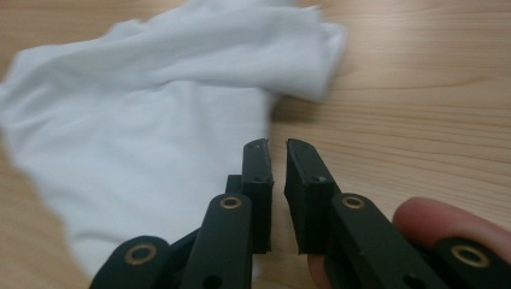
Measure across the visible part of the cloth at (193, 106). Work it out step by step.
Actual span ≈ 20.6 cm
Opposite edges: (29, 175), (343, 44)
Apparent span = √((343 − 29)² + (175 − 44)²) = 340 px
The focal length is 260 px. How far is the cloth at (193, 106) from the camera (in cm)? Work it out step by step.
Depth = focal length × actual span / apparent span = 260 × 20.6 / 340 = 15.8 cm
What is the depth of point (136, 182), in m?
0.12
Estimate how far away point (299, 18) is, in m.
0.14
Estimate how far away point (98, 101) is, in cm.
17.4
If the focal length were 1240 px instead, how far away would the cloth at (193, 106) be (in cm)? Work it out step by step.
Depth = focal length × actual span / apparent span = 1240 × 20.6 / 340 = 75.1 cm
